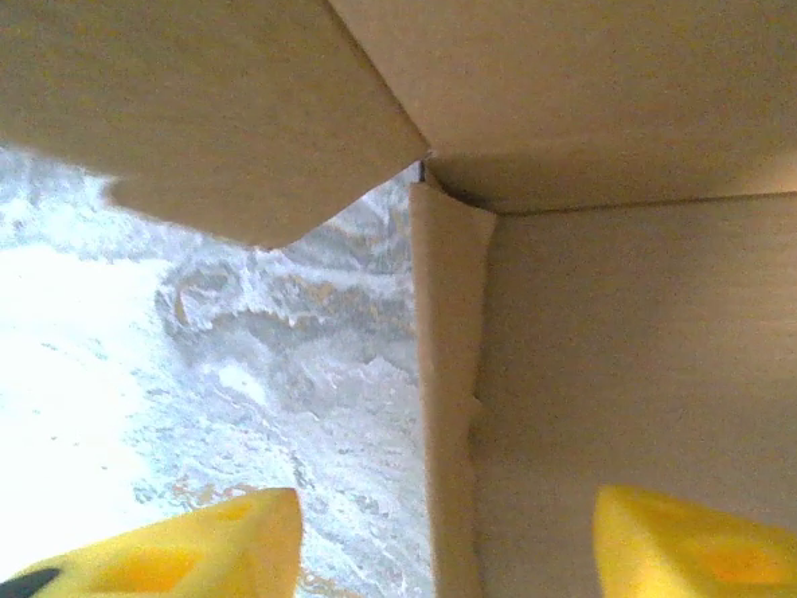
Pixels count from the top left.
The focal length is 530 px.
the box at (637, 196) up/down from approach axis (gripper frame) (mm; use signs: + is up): 44
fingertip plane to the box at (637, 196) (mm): 58
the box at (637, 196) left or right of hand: right
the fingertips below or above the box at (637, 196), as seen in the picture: below
